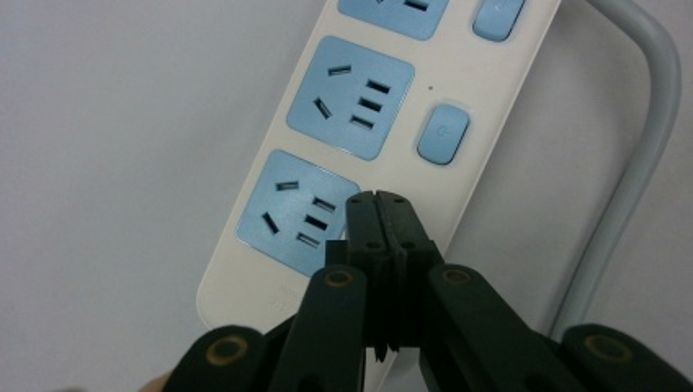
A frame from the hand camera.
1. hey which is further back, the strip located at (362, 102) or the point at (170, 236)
the point at (170, 236)
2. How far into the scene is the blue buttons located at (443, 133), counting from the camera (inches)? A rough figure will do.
approximately 4 in
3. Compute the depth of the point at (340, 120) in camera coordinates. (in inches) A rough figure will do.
approximately 5 in
